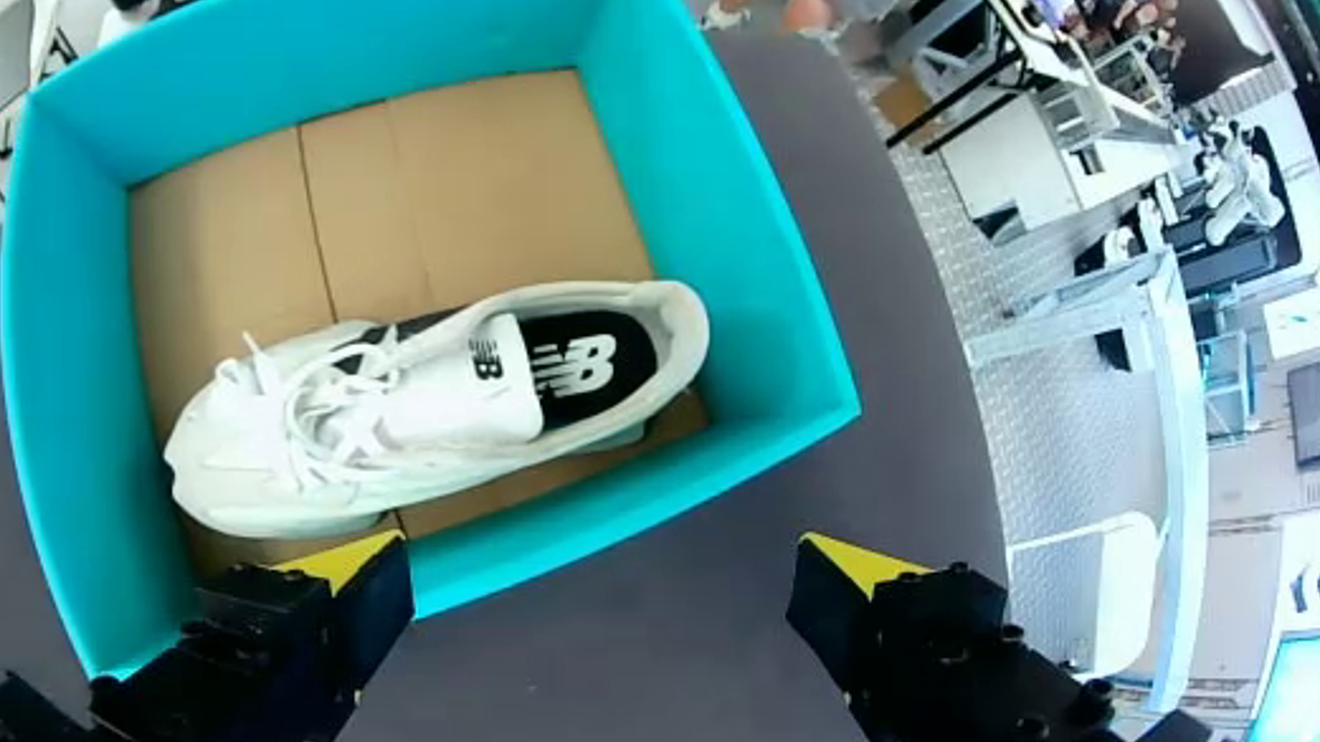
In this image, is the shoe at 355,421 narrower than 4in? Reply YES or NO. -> YES
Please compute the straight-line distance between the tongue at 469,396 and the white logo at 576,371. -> 8.5cm
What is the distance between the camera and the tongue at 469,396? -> 21.1cm
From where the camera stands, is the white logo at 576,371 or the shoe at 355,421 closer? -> the shoe
